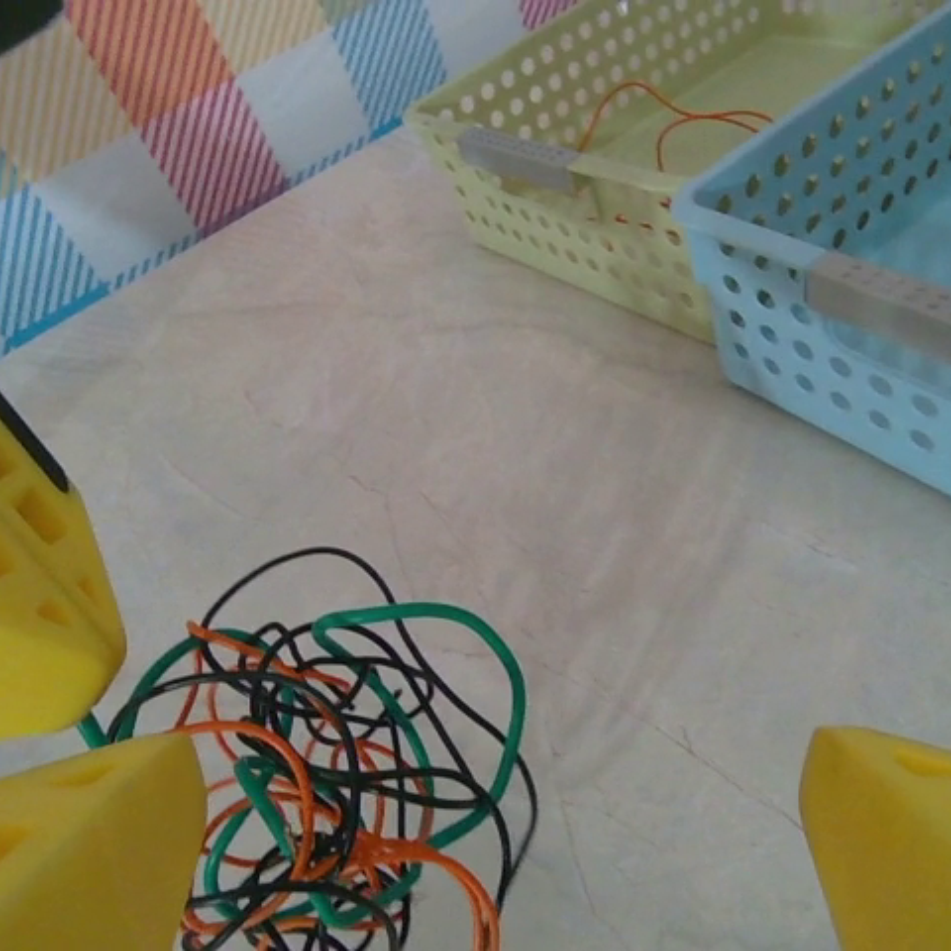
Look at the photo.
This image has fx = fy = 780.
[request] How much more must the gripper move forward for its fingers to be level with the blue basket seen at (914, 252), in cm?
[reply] 27.0 cm
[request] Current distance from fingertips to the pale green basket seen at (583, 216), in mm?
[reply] 289 mm
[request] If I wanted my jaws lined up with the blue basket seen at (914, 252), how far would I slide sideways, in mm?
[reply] right: 178 mm
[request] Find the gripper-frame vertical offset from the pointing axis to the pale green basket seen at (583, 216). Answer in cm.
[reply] up: 2.5 cm
